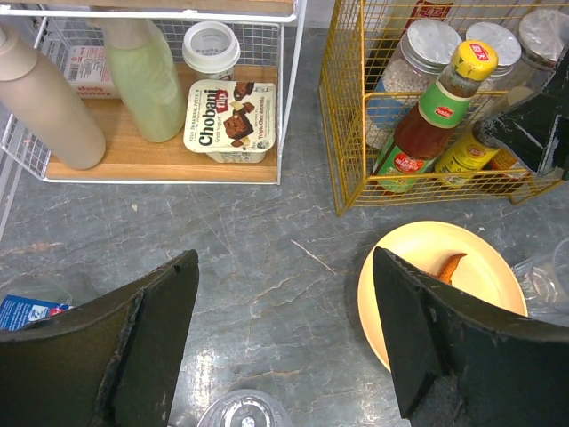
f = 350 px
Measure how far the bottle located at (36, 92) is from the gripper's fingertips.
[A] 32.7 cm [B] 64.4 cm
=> [A] 32.7 cm
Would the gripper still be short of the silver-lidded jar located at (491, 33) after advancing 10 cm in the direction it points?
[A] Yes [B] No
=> [A] Yes
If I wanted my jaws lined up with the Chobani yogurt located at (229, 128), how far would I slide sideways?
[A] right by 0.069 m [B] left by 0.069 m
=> [B] left by 0.069 m
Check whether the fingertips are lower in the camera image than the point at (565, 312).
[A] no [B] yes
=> [A] no
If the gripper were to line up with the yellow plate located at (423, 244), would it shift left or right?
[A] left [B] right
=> [B] right
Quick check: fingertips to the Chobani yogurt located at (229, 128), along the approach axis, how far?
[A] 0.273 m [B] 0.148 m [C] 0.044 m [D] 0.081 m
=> [A] 0.273 m
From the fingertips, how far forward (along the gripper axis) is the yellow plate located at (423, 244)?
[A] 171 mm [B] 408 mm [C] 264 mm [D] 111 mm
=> [A] 171 mm
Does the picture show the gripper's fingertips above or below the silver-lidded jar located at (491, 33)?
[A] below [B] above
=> [A] below
